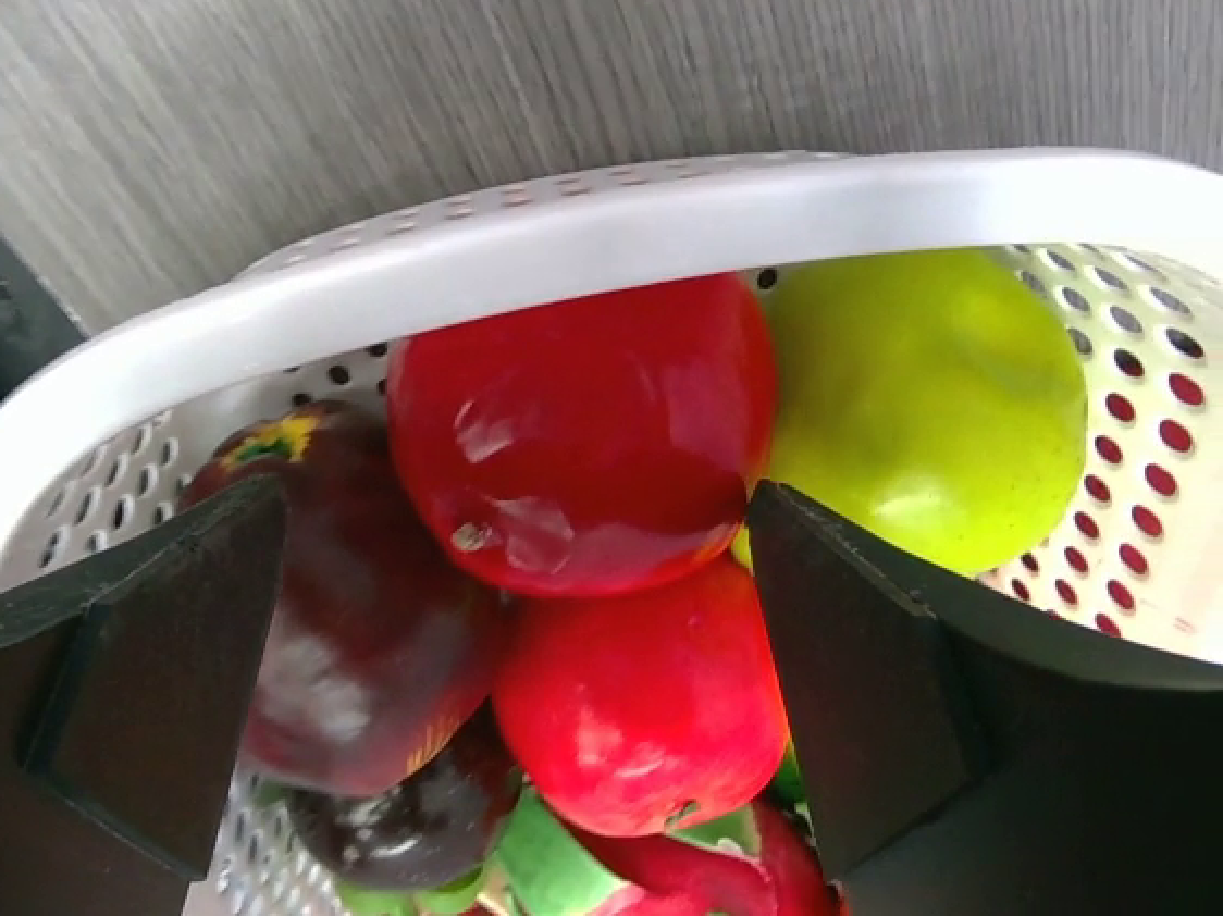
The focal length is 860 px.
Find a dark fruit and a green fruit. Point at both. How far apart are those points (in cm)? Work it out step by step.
Dark fruit: at (353, 590), depth ~ 16.1 cm
Green fruit: at (919, 407), depth ~ 15.4 cm
Difference across the image ~ 11.0 cm
Depth difference = 16.1 - 15.4 = 0.7 cm
Distance = sqrt(difference across the image**2 + depth difference**2) = sqrt(11.0**2 + 0.7**2) = 11.0 cm
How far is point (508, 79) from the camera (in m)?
0.177
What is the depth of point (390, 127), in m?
0.179
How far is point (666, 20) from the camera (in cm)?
17.4
